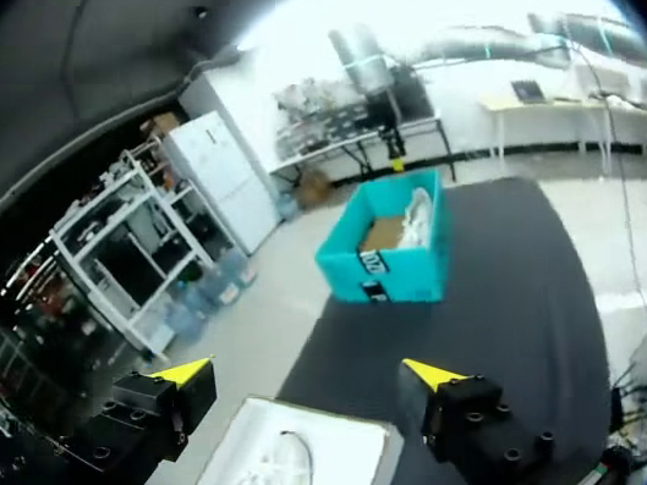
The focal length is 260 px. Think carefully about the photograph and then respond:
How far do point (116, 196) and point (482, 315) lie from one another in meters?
3.002

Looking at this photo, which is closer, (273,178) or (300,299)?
(300,299)

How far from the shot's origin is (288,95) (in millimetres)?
3157

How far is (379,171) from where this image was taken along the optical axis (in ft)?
11.262

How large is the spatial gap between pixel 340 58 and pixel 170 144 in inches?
108.06

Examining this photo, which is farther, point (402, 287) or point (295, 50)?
point (295, 50)

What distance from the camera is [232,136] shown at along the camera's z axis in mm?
3099

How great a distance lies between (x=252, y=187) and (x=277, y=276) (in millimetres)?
1408

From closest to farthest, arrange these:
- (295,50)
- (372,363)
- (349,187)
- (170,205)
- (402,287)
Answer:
(372,363)
(402,287)
(170,205)
(295,50)
(349,187)

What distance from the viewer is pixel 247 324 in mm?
2071

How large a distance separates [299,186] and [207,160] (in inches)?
51.20

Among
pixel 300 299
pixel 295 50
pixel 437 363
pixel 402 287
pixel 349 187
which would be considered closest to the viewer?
pixel 437 363

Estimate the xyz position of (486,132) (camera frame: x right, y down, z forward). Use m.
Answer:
(1.912, -1.333, 2.402)

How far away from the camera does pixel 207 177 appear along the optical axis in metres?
2.714

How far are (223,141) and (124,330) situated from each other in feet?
8.381

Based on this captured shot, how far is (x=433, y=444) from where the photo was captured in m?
0.064

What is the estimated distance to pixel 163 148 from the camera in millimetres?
2499

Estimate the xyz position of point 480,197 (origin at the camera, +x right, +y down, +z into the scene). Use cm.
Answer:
(55.7, -17.2, 79.2)

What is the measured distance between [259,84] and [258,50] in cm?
55.0

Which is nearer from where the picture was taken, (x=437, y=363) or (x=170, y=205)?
(x=437, y=363)

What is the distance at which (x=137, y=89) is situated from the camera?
2.232 meters

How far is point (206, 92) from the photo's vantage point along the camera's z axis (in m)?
2.830

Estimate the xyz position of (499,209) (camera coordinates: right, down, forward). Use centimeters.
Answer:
(57.1, -12.0, 69.4)
